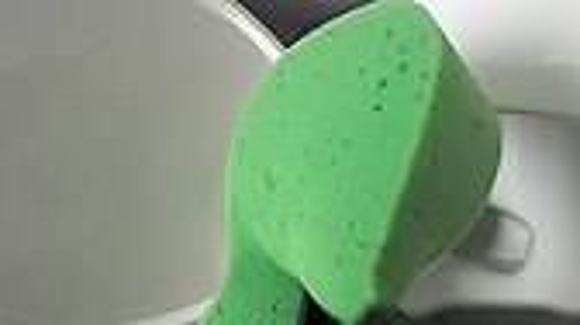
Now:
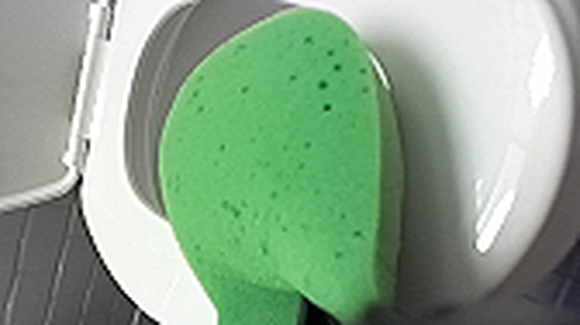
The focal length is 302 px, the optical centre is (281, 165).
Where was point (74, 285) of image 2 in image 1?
out of view
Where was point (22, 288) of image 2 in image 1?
out of view
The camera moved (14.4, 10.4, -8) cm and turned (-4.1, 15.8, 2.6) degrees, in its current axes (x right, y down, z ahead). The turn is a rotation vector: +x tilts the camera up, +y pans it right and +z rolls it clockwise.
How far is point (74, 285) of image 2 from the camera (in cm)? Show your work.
Same point in image 1: out of view, so can't triangulate
Depth by eye ≈ 74.6 cm
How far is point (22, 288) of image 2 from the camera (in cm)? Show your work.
Same point in image 1: out of view, so can't triangulate
Depth by eye ≈ 66.9 cm
